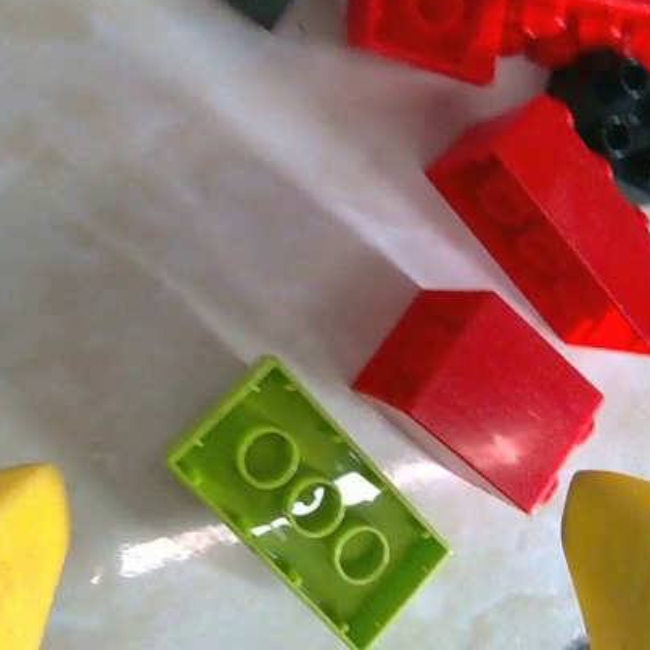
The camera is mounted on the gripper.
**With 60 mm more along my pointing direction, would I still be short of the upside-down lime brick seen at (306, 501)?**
no

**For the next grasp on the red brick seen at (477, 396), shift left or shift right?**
right

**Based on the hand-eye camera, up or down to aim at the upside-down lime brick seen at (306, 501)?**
down

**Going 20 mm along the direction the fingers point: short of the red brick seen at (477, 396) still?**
yes

